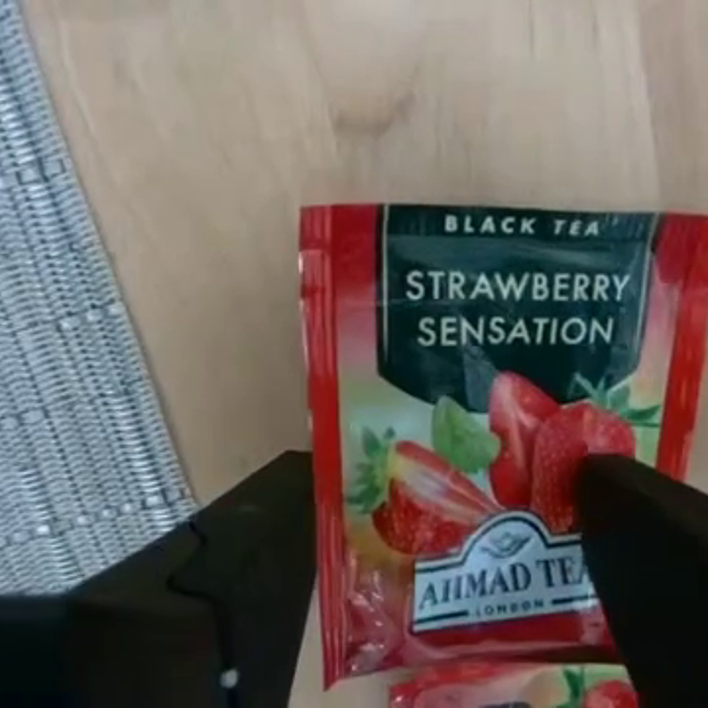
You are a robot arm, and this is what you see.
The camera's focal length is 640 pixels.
**Question:** So how far away from us is the red strawberry tea sachet at (508, 321) in this picture in cm?
**Answer:** approx. 9.1 cm

**Question:** The red strawberry tea sachet at (508, 321): how wide in cm?
**Answer:** approx. 5.8 cm

